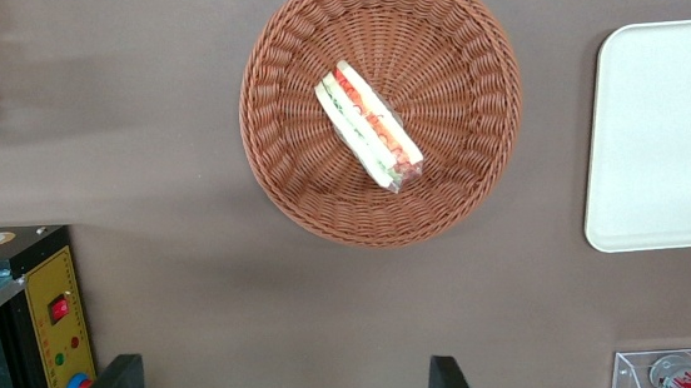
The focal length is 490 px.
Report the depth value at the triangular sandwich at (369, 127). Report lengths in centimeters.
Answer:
roughly 47.4 centimeters
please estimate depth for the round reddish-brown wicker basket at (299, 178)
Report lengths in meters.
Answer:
roughly 0.564 meters
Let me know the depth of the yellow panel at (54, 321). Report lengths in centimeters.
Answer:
roughly 56.0 centimeters
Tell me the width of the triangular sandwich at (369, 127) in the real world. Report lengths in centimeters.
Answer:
roughly 5.3 centimeters
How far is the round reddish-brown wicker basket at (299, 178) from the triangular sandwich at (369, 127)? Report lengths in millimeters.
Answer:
roughly 124 millimeters
